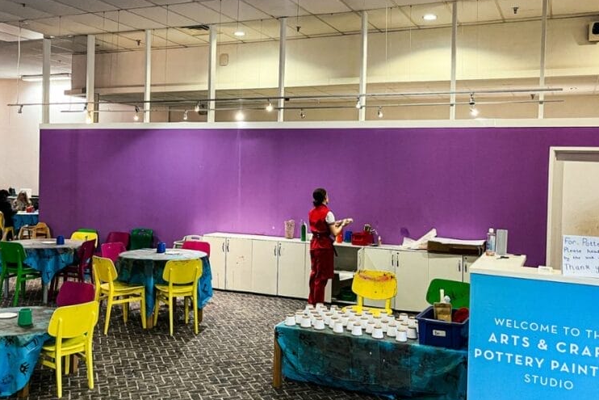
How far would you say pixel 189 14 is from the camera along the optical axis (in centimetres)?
1015

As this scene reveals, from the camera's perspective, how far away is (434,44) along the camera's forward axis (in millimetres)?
10469

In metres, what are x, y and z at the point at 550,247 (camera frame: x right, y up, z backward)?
(3.48, -0.67, -8.63)

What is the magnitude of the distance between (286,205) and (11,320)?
5.52 m

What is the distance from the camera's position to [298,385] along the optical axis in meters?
5.71

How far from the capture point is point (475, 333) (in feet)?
15.7

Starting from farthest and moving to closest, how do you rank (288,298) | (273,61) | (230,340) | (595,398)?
1. (273,61)
2. (288,298)
3. (230,340)
4. (595,398)

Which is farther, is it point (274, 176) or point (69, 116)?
point (69, 116)

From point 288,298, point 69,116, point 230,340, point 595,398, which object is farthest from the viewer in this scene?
point 69,116

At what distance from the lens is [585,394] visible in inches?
178

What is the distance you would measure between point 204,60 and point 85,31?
2397 millimetres

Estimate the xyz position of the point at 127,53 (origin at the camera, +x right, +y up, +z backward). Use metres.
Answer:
(-3.75, 3.19, -12.95)

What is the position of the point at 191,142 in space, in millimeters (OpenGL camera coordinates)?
(-1966, 1044, -10850)

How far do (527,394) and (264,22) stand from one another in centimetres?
790

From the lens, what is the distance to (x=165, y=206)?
36.5 ft

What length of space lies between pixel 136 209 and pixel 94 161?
1.34m

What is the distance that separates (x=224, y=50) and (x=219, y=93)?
0.96 metres

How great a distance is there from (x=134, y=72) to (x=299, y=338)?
910cm

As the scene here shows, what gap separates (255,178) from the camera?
34.2 ft

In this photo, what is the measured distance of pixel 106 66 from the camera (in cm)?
1317

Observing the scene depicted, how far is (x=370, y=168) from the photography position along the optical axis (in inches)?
380

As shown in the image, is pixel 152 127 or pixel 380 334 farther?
pixel 152 127

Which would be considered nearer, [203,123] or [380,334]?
[380,334]
